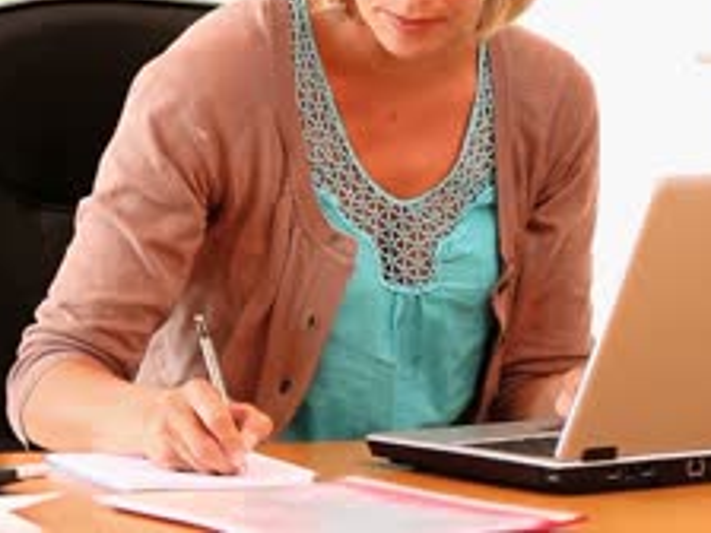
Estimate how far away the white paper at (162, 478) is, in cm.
214.2
